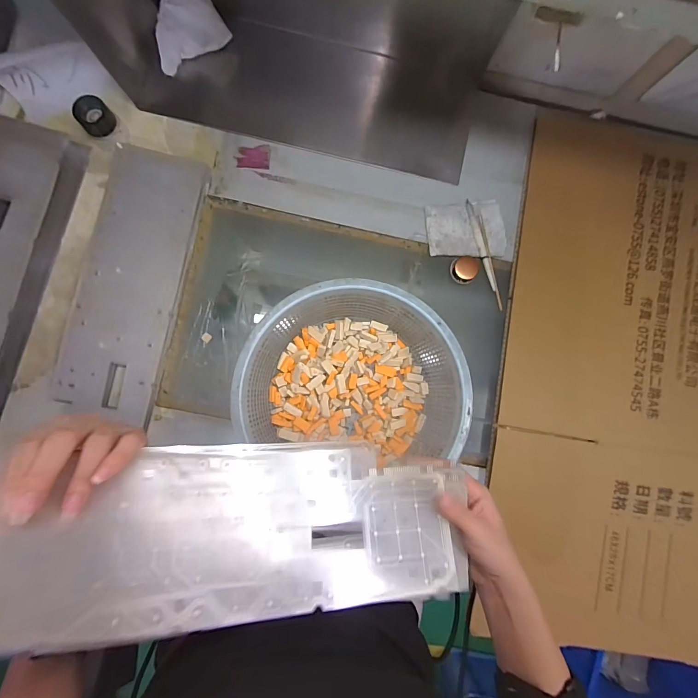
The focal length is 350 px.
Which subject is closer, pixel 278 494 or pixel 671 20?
pixel 671 20

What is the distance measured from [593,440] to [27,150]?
2.625ft

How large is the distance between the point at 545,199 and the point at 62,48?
2.178 feet

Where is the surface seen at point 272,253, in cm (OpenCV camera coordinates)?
(-10.5, -13.3, 48.4)

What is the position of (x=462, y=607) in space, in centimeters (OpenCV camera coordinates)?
(11.9, 27.0, 36.5)

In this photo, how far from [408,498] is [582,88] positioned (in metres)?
0.589

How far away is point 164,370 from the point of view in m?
0.452

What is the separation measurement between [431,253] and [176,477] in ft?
1.331

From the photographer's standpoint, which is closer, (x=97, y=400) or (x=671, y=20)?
(x=671, y=20)

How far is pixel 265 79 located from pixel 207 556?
600 mm

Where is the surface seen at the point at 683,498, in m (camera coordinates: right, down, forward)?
(0.435, 0.195, 0.455)

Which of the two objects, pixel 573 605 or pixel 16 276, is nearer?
pixel 16 276

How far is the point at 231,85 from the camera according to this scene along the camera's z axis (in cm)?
51.2

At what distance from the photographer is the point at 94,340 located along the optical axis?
0.429 metres

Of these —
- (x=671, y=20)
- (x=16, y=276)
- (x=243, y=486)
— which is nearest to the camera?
(x=671, y=20)

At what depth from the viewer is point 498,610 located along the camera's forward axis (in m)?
0.304

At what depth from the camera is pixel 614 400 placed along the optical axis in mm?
475

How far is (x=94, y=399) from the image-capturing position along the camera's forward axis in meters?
0.429

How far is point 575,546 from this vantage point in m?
0.478

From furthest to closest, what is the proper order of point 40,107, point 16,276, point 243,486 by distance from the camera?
point 40,107 > point 16,276 > point 243,486

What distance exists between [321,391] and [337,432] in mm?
55

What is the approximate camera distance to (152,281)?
17.62 inches

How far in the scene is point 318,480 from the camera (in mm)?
300
